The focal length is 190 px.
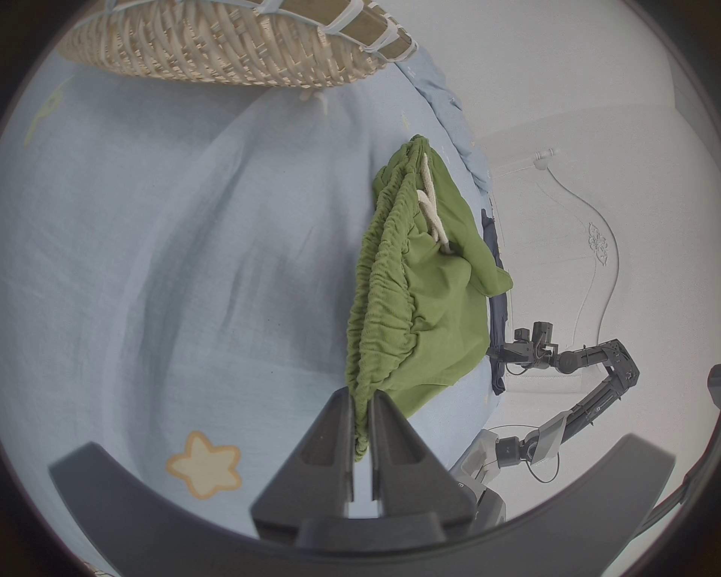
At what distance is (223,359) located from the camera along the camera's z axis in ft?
0.230

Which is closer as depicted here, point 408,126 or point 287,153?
point 287,153

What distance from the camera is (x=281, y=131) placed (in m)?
0.098

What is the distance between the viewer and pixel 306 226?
109mm

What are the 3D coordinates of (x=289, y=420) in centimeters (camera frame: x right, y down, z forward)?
(-3.7, 6.8, 8.6)

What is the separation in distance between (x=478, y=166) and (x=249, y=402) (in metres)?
0.963

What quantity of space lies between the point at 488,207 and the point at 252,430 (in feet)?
3.940

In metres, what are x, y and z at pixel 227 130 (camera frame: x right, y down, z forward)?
(-0.072, -0.085, 0.072)

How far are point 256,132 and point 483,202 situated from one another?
0.964m

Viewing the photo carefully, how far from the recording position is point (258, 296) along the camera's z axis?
0.086 m

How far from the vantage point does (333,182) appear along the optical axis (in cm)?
12.8

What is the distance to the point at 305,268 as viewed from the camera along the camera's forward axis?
4.17 inches

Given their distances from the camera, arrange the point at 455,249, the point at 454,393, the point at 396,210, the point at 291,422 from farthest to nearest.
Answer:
the point at 454,393, the point at 455,249, the point at 396,210, the point at 291,422

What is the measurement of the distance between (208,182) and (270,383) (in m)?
0.100

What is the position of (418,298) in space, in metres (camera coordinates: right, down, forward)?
(0.035, 0.005, 0.114)

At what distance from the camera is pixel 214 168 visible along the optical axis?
7.0cm

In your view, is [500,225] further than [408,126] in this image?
Yes

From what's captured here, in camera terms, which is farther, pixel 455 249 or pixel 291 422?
pixel 455 249

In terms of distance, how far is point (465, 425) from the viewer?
294 millimetres

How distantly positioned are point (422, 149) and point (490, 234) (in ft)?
2.021

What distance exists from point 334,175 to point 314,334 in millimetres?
110

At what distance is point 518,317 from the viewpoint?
784 mm

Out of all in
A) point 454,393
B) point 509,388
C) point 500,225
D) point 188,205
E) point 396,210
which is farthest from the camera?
point 500,225
